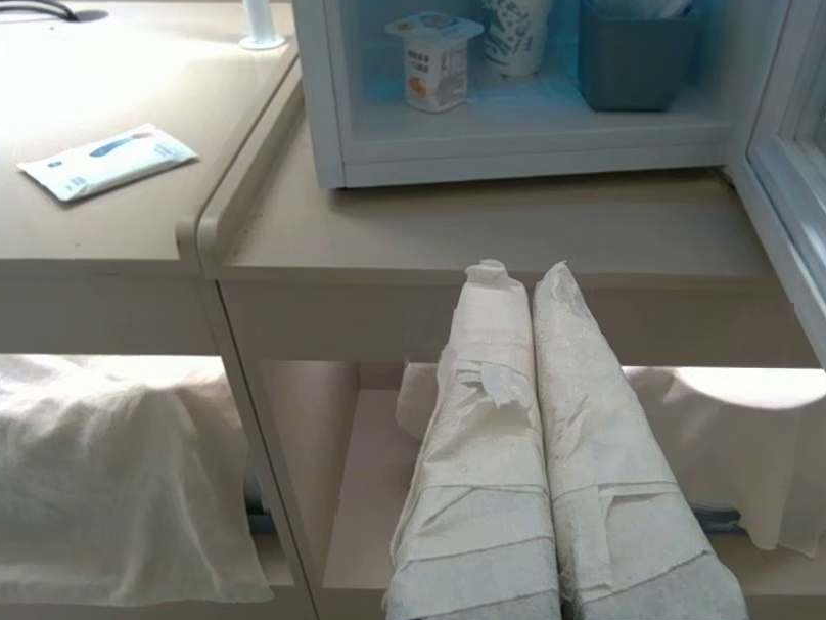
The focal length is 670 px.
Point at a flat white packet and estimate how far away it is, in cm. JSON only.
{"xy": [106, 162], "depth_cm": 58.3}
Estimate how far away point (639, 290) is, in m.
0.49
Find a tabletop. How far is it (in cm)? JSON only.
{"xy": [509, 236], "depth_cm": 51.2}
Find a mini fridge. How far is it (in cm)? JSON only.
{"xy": [324, 99], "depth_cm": 48.8}
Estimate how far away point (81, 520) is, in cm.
81.6
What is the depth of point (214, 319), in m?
0.53
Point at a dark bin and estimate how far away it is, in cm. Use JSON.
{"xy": [637, 61], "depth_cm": 52.3}
